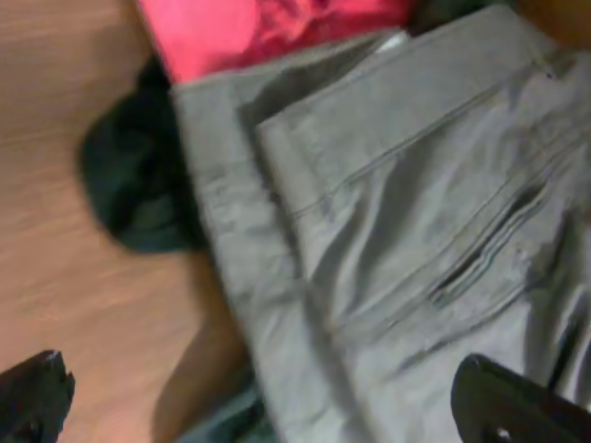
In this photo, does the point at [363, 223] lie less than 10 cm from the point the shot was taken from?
no

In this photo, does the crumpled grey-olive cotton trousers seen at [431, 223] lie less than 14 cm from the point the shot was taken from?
no

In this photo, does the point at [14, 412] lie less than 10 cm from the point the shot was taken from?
yes

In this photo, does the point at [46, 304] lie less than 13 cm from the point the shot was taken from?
no

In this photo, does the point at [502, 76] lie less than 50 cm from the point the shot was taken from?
yes

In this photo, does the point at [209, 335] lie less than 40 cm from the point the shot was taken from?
yes

